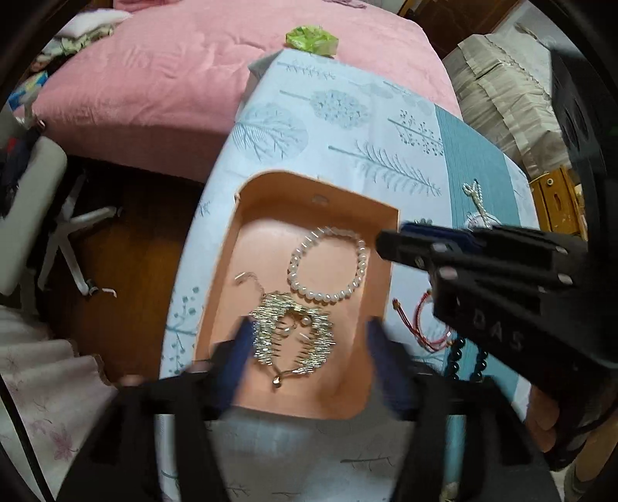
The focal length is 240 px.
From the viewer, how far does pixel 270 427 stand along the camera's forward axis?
172mm

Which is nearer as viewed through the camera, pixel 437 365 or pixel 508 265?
pixel 508 265

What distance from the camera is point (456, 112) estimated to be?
57.2 centimetres

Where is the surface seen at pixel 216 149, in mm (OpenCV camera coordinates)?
(-215, -264, 484)

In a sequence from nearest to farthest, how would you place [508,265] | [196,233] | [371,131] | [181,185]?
[508,265] < [196,233] < [371,131] < [181,185]

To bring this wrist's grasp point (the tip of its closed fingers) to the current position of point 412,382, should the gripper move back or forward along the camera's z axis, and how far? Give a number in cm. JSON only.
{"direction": "back", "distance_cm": 6.1}

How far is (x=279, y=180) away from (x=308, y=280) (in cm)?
8.8

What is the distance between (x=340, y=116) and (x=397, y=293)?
23.3cm

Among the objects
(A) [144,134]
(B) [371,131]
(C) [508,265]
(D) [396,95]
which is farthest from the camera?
(A) [144,134]

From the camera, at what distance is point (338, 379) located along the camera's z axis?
0.19 meters

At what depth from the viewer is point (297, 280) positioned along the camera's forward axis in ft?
0.67

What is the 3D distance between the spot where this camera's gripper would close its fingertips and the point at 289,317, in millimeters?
68

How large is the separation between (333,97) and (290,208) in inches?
7.97

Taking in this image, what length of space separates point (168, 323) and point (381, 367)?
17.3 cm

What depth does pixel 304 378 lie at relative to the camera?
0.19 metres

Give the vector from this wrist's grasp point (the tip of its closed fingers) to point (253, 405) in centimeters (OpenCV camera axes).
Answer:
(-3.7, 6.4, 0.9)

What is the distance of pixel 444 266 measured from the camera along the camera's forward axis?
8.0 cm

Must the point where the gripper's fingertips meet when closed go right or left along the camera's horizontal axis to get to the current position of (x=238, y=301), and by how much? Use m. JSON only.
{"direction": "left", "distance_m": 0.057}

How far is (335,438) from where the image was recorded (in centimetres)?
18.1

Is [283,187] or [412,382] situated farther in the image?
[283,187]

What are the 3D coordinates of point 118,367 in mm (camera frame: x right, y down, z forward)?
(-734, 407, 637)

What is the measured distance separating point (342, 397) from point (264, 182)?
19.2 centimetres

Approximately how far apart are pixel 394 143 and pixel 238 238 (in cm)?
23.9

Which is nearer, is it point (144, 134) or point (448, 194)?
point (448, 194)

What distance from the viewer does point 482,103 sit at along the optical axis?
0.91 m

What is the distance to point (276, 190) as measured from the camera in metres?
0.20

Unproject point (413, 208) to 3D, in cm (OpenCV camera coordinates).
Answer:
(12.5, -6.4, 25.8)
